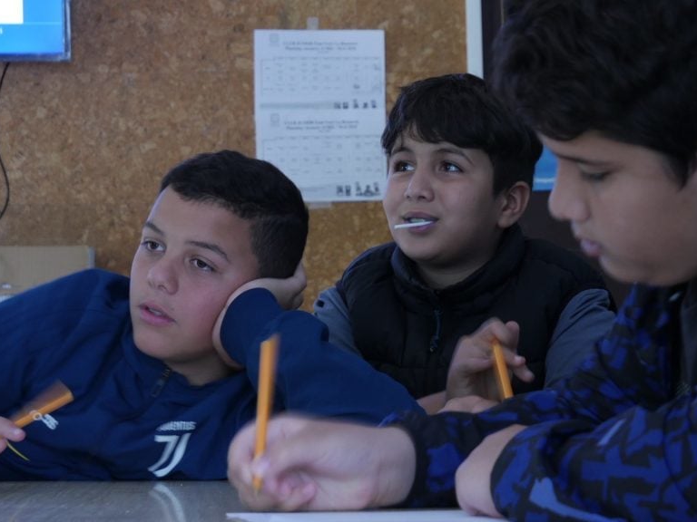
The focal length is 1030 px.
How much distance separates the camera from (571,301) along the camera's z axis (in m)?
1.57

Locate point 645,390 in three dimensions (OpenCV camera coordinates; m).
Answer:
(0.26, 0.12, 0.91)

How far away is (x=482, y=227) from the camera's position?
1.67 meters

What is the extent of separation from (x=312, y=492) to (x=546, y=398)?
0.83 feet

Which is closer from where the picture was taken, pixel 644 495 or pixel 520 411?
pixel 644 495

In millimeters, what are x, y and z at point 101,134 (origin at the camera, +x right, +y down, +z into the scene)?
(-675, -346, 2834)

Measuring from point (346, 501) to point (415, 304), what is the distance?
32.8 inches

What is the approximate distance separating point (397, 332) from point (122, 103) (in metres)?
1.53

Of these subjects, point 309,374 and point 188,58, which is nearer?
point 309,374

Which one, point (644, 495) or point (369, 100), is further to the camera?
point (369, 100)

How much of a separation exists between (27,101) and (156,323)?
165 centimetres

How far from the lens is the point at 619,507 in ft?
2.08

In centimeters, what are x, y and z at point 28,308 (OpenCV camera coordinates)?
(-43, 6, 140)

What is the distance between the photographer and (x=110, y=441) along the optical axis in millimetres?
1300

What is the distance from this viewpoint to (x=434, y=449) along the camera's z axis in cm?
83

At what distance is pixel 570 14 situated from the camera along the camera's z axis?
28.8 inches

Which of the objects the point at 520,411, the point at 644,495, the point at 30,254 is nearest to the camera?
the point at 644,495

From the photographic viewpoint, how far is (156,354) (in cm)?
136

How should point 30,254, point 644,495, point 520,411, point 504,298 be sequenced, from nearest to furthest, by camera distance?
point 644,495 < point 520,411 < point 504,298 < point 30,254

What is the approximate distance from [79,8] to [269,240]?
5.14 feet

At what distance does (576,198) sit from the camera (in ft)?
2.56

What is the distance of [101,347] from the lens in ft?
4.55

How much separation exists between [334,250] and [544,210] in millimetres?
614
